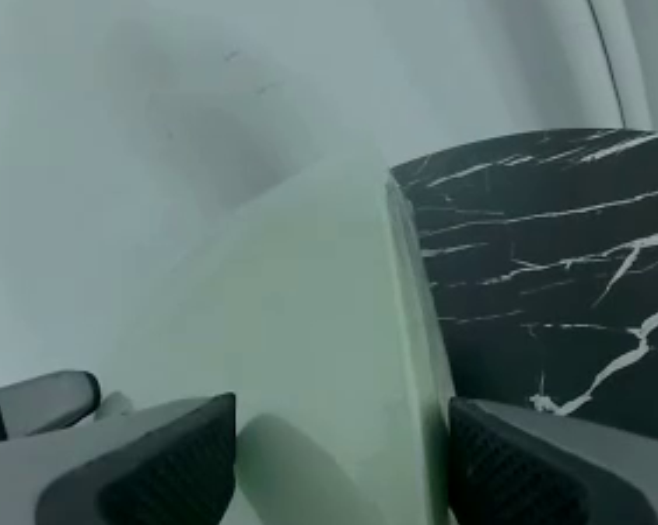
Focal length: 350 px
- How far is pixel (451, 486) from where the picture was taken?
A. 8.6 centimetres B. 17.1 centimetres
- A
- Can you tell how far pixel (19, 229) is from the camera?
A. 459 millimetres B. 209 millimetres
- A
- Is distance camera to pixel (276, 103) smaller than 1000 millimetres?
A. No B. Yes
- B
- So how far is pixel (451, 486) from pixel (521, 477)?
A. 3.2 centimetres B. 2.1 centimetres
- A
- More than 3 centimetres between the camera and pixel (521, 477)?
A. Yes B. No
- A
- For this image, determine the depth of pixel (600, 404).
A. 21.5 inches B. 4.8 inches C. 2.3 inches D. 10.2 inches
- B
